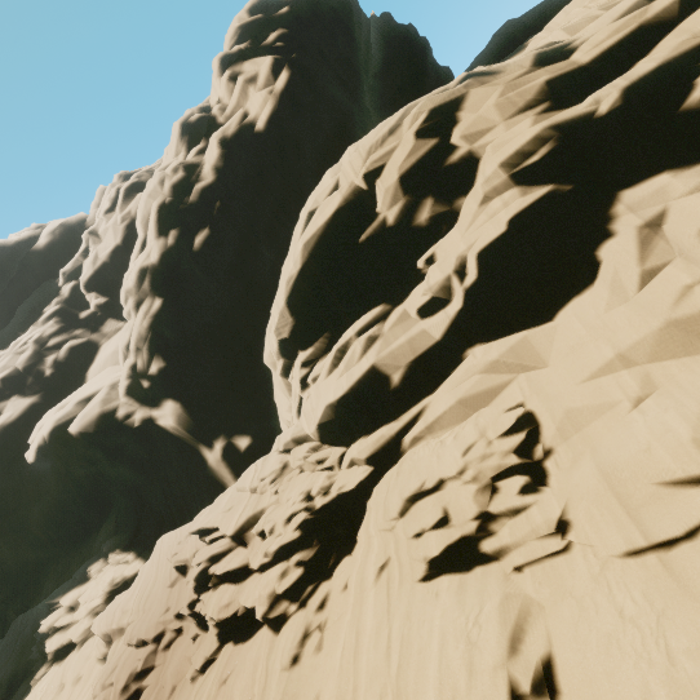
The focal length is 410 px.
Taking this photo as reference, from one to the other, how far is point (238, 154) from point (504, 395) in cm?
2947

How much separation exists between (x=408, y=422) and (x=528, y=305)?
17.4 ft

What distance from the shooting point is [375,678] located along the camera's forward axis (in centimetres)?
932

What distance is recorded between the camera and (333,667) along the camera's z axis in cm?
1041

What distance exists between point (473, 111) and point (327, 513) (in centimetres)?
1432

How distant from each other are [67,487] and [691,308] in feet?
144

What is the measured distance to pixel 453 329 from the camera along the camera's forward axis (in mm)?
13696

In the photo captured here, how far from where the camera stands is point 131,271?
3565cm

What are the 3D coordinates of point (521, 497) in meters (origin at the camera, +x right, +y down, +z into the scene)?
(3.89, 3.35, 9.97)

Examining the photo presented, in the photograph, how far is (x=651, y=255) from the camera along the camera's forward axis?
1037cm

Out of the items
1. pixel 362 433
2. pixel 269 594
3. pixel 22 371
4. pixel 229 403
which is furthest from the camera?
pixel 22 371

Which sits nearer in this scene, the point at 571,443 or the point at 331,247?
the point at 571,443

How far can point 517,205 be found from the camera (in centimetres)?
1210

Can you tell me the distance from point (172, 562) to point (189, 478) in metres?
11.4

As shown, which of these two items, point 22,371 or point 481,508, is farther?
point 22,371

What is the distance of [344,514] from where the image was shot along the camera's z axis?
14384 mm

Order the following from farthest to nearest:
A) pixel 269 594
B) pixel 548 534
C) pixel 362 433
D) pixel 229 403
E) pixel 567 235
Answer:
pixel 229 403, pixel 362 433, pixel 269 594, pixel 567 235, pixel 548 534

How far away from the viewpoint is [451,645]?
332 inches

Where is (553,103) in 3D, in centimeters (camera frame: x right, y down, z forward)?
(601, -734, 1220)

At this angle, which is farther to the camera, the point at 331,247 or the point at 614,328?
the point at 331,247

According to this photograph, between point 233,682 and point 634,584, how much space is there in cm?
1085

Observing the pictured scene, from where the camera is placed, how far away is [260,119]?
30881 mm

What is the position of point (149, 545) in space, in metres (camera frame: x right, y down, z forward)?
(-15.28, 14.70, 31.40)
